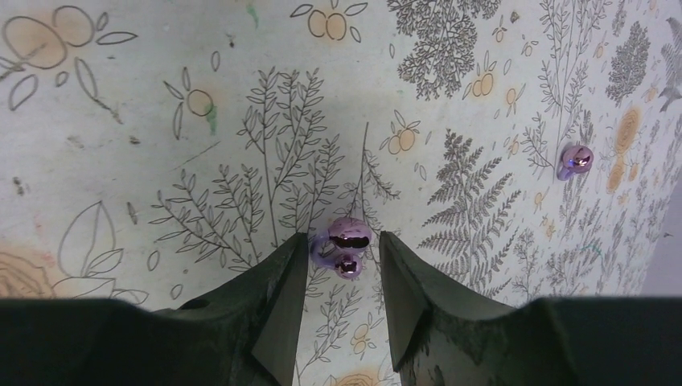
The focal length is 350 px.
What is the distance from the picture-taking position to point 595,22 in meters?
0.223

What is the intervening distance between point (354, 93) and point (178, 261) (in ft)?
0.310

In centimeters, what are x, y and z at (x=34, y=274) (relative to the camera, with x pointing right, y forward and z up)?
(-9.4, 10.4, -2.4)

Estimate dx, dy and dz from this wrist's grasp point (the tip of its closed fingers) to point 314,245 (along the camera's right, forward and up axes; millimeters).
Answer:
(-12, 4, -3)

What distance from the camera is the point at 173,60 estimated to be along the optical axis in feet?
0.352

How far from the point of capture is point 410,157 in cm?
17.2

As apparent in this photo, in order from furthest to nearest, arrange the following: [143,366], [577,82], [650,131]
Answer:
[650,131], [577,82], [143,366]

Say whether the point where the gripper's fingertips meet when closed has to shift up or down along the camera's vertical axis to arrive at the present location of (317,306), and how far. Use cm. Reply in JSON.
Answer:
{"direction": "down", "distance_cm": 3.5}

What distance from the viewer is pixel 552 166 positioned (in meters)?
0.246

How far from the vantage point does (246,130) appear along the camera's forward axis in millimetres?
126

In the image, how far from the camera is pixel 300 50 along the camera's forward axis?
12.7 centimetres

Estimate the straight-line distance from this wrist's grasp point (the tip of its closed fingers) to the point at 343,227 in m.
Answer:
0.006

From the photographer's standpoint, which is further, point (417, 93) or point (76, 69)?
point (417, 93)

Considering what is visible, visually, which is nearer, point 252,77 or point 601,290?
point 252,77

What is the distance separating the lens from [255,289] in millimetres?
84

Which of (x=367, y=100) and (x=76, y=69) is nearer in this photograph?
(x=76, y=69)

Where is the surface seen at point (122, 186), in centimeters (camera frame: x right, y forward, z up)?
(-7.0, 11.0, 0.3)

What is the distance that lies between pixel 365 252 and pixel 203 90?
104mm

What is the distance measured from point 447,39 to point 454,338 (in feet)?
0.499

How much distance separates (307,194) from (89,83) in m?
0.081

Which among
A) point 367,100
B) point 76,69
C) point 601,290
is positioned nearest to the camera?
point 76,69

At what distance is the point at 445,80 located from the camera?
0.169 metres

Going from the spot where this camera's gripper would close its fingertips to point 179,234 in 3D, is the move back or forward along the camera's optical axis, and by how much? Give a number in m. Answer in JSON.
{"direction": "back", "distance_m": 0.026}

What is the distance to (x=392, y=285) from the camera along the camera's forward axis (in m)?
0.112

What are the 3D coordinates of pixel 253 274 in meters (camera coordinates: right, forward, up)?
(-0.025, 0.096, -0.021)

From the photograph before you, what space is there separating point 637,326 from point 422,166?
0.150m

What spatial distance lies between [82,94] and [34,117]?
0.013 metres
